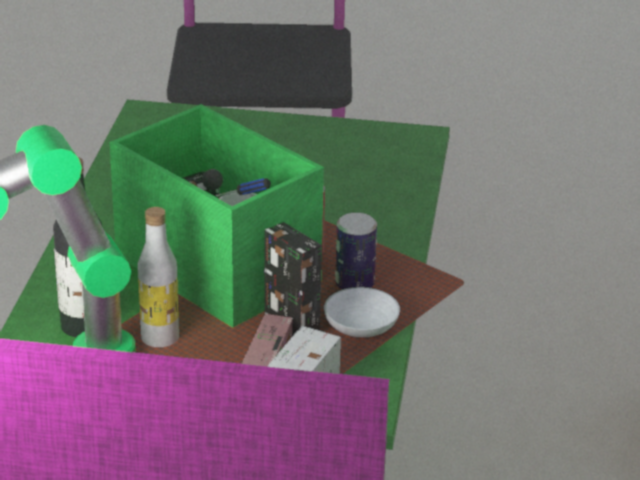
[request] Which is at a greater distance from the camera, the can at (355, 251) or point (20, 260)? Format: JSON
[reply] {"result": "point (20, 260)"}
[request] What's the distance to point (273, 326) from the camera position, in feet? Format: JSON
[reply] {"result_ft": 9}
[request] Which is nearer to us in this shot, point (137, 72) or the bowl at (361, 311)? Format: JSON
[reply] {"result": "bowl at (361, 311)"}
[request] The ball at (212, 179): less than 4 ft from camera? Format: JSON
[reply] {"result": false}
[request] What's the distance between point (137, 72) and the can at (355, 251), in feet? Format: JSON
[reply] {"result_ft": 8}
[request] If you stretched a string from the bowl at (361, 311) straight to point (20, 260), how long would it be, in feet? Format: JSON
[reply] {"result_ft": 5}
[request] Tell me how far into the scene the box at (293, 276) sits, measured from the camera. Report lengths in feet. Format: JSON
[reply] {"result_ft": 9}
